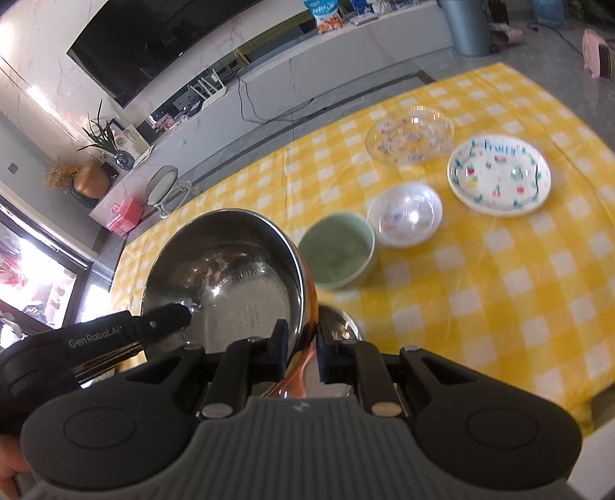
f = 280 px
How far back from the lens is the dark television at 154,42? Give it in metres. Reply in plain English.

Roughly 1.21 m from the viewpoint.

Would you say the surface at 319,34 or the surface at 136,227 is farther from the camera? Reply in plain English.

The surface at 136,227 lies farther out.

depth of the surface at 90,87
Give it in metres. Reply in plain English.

The depth is 1.35 m.

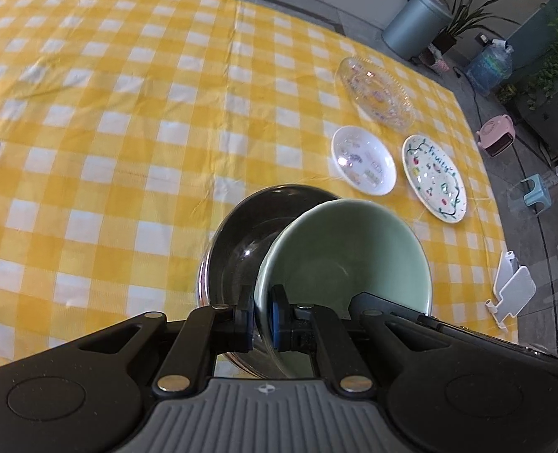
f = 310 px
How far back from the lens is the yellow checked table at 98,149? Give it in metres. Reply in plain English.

Roughly 0.25 m from the viewpoint.

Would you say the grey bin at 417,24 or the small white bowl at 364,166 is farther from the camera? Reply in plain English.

The grey bin lies farther out.

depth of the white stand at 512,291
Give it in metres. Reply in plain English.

The depth is 0.38 m.

